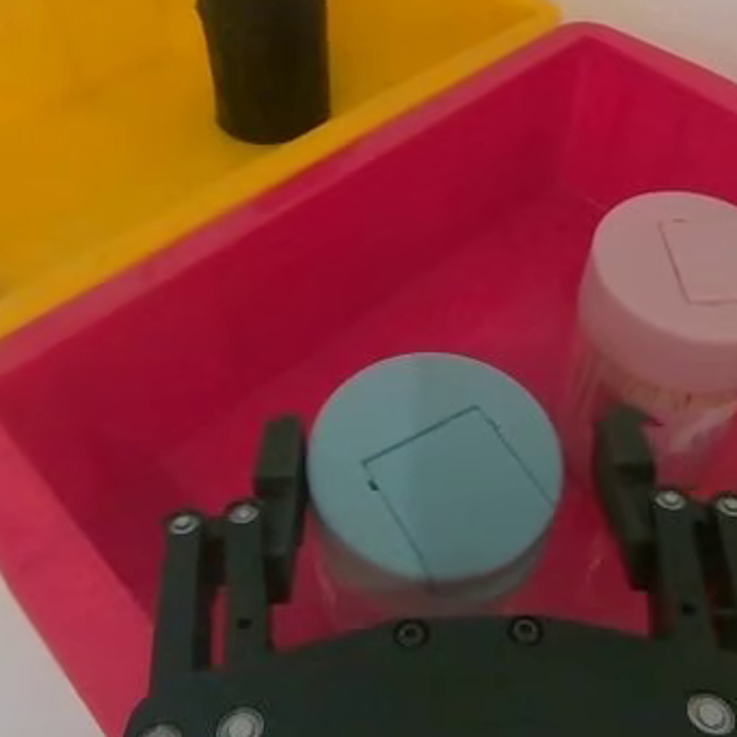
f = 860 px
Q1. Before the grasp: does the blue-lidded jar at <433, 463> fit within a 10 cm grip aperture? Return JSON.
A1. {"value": true}

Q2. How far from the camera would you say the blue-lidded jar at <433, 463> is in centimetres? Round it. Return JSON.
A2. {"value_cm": 16}

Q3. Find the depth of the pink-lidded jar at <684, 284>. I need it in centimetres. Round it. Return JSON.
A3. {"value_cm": 20}

